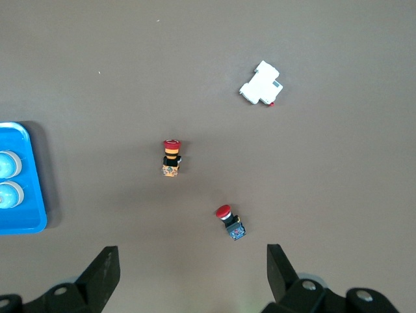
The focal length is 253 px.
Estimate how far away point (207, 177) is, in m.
0.582
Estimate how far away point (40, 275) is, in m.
0.652
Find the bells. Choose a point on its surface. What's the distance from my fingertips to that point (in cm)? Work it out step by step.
Where the fingertips would meet: pixel (192, 249), depth ~ 16.4 cm
Bells: pixel (7, 164), depth ~ 55.5 cm
Forward = object depth - fingertip depth = 55.5 - 16.4 = 39.1 cm
Right of the fingertips ~ -43.9 cm
Down from the fingertips ~ -4.4 cm
Total distance = sqrt(forward**2 + right**2 + down**2) = sqrt(39.1**2 + (-43.9)**2 + (-4.4)**2) = 59.0 cm
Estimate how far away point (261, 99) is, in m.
0.513
